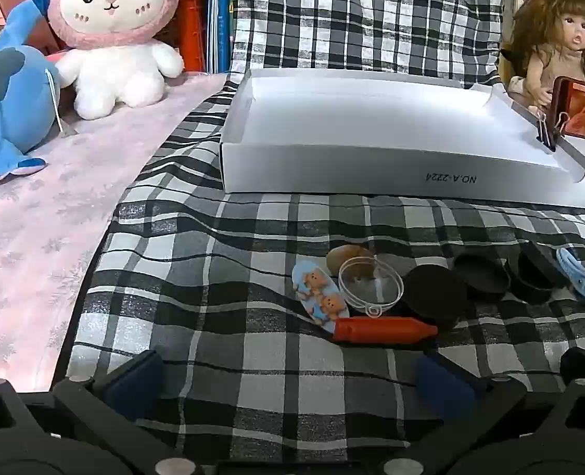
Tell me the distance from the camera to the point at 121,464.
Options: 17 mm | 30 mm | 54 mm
54 mm
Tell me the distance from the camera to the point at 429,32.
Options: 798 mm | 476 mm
476 mm
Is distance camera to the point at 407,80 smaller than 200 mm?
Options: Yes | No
No
